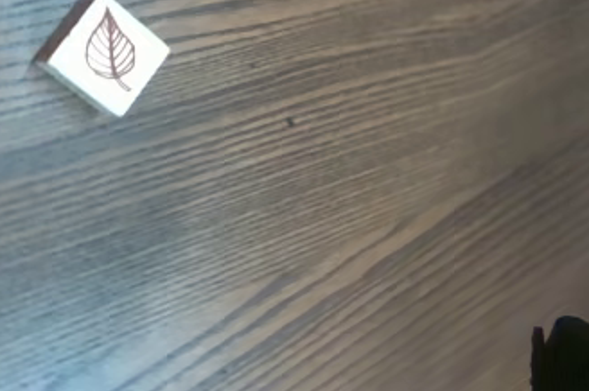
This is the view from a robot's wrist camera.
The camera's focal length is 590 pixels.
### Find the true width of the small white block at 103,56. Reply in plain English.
3.0 cm

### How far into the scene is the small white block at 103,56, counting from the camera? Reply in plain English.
Estimated at 18.8 cm.

